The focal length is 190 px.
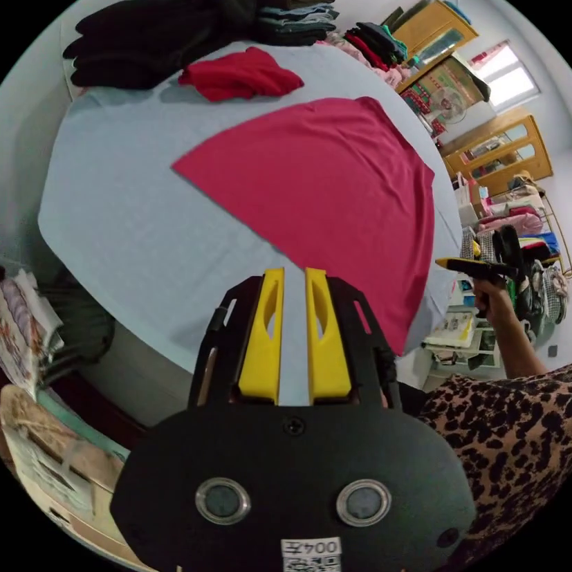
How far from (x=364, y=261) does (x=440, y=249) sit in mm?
381

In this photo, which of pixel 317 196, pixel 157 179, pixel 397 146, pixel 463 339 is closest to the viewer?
pixel 157 179

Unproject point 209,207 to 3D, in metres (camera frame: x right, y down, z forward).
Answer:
(-0.103, -0.104, 0.236)

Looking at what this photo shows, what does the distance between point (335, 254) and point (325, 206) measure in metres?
0.08

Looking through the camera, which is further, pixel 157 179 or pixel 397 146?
pixel 397 146

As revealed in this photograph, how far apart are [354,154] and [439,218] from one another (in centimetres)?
41.1

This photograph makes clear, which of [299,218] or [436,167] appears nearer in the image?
[299,218]

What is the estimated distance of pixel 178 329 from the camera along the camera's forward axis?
214 mm

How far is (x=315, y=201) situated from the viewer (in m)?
0.29

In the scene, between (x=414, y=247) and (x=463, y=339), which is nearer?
(x=414, y=247)

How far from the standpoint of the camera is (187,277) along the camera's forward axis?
222mm

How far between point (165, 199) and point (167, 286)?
11.5 centimetres

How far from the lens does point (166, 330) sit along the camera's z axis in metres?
0.21

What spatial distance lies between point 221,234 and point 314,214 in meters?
0.14

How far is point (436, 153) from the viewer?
615 millimetres

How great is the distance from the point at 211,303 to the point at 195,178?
0.566ft

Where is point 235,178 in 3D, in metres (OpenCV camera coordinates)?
(-0.074, -0.153, 0.248)

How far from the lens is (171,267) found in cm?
21.4

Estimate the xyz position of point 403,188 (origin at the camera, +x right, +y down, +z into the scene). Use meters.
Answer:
(0.295, -0.242, 0.397)

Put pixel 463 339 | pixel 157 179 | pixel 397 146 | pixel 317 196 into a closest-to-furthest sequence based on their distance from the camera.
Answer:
pixel 157 179 < pixel 317 196 < pixel 397 146 < pixel 463 339

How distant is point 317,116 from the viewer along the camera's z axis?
31.4 centimetres

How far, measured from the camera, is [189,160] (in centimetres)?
22.6

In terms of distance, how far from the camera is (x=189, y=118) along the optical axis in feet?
0.74
